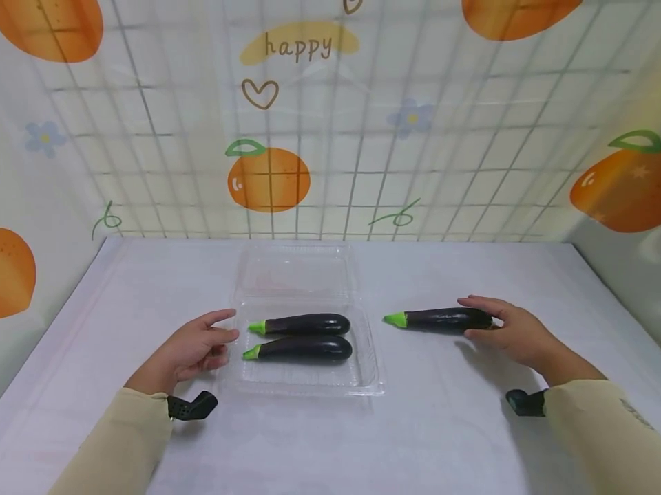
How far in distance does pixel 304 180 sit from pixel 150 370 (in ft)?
1.43

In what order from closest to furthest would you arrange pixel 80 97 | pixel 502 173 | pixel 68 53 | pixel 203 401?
pixel 203 401 < pixel 68 53 < pixel 80 97 < pixel 502 173

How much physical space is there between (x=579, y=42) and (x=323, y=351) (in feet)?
1.88

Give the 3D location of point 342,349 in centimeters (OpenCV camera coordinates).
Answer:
(1.6, 17.1, 52.9)

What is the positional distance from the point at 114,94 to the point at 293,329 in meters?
0.51

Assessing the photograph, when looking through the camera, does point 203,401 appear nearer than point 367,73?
Yes

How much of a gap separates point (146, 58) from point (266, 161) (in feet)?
0.82

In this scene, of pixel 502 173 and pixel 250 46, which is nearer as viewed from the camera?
pixel 250 46

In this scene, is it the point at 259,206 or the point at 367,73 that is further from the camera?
the point at 259,206

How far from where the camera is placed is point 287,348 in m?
0.54

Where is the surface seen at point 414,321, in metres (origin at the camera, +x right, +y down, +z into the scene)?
(0.132, 0.135, 0.595)

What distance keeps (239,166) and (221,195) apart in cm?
8.5

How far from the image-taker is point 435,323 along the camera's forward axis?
1.959 ft

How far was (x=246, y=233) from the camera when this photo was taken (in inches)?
29.25

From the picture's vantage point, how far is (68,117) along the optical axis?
0.51 m

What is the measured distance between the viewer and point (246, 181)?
63.1 cm

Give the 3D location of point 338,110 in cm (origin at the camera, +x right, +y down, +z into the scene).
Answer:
(1.0, -23.7, 54.6)

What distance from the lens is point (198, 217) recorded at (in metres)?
0.70

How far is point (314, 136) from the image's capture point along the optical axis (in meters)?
0.57

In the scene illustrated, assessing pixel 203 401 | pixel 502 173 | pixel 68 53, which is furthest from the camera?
pixel 502 173

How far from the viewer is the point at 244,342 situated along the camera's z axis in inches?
21.15

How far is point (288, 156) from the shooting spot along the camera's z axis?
59.6 centimetres

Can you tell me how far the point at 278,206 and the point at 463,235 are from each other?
392 millimetres
